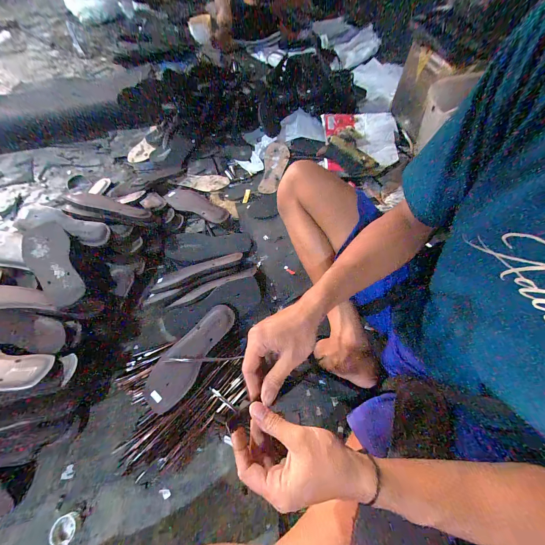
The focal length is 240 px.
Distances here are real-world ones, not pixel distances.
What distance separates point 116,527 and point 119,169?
3.264 ft

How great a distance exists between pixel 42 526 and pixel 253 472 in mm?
500

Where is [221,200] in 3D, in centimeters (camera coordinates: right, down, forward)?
(-16.5, -23.7, 79.1)

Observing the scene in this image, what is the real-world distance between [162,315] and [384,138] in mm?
819

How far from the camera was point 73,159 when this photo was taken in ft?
2.940

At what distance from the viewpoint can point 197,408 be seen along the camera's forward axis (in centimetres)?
50.7

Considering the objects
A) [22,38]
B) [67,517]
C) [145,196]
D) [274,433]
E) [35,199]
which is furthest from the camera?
[22,38]

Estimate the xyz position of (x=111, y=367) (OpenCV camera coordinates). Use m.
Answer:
(-0.356, 0.210, 0.536)

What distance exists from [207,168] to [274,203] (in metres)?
0.305

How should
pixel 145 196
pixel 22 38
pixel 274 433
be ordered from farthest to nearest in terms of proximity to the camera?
1. pixel 22 38
2. pixel 145 196
3. pixel 274 433

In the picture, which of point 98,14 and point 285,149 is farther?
point 98,14

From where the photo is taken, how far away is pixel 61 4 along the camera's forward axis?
1607 mm

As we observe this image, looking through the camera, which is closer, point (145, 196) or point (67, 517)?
point (67, 517)

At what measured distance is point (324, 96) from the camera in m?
0.894

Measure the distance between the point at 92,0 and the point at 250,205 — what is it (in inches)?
66.80

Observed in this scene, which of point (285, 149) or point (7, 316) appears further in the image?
point (285, 149)

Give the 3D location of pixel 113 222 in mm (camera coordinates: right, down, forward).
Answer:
(-416, -132, 635)

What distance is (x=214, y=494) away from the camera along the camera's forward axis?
0.458 metres

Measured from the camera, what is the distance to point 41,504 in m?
0.446

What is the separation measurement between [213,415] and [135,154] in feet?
3.005

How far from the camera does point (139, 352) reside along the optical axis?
56.6 centimetres

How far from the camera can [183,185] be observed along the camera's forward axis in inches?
33.04

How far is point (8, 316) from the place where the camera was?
0.458 meters
